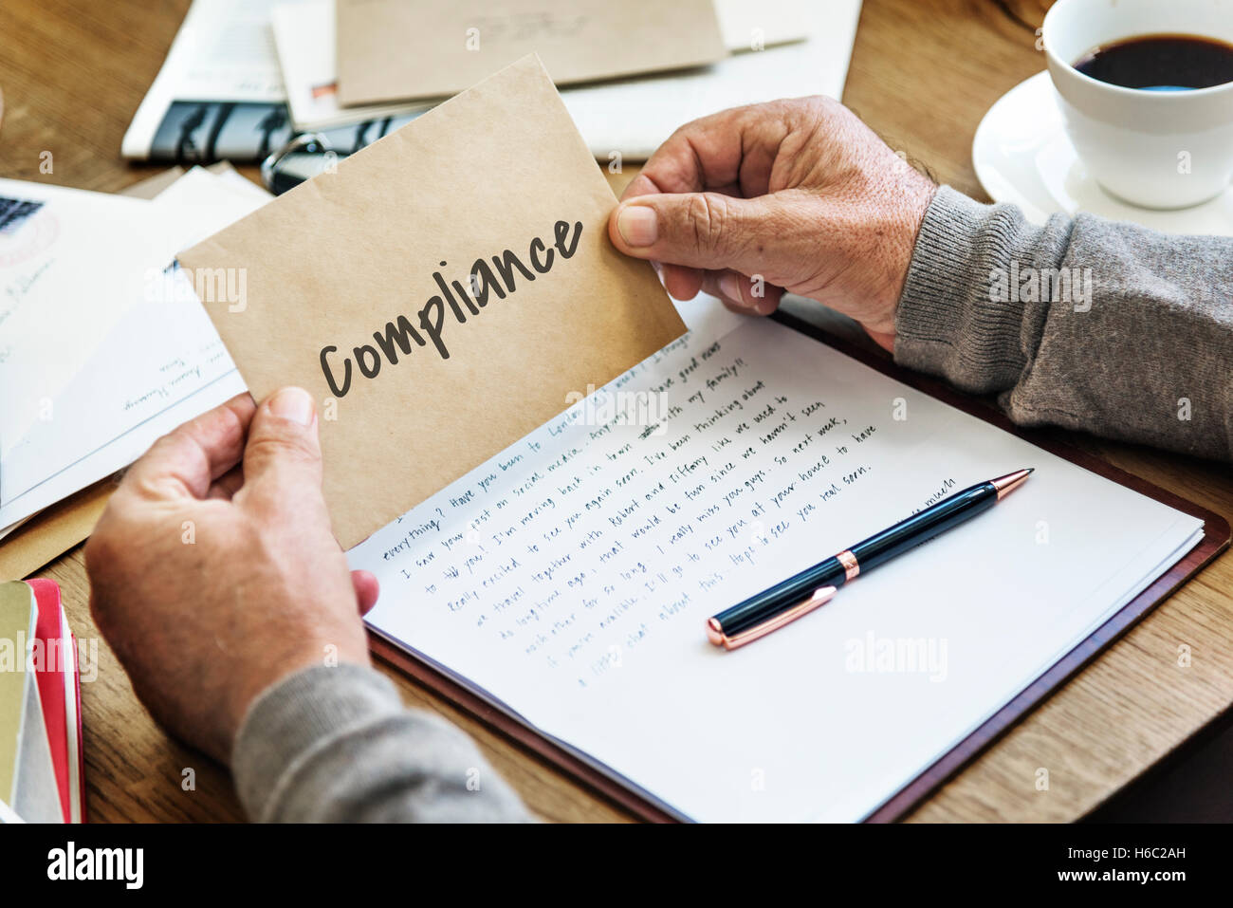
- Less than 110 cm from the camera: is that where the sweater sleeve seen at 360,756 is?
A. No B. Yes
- B.
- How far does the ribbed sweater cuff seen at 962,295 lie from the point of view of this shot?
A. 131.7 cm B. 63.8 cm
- B.
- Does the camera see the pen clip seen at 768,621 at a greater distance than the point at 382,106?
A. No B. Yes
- A.
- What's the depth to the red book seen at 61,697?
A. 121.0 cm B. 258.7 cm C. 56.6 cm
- C.
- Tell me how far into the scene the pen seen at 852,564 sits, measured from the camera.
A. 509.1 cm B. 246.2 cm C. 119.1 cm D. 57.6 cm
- D.
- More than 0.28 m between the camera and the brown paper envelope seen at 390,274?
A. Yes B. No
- A.
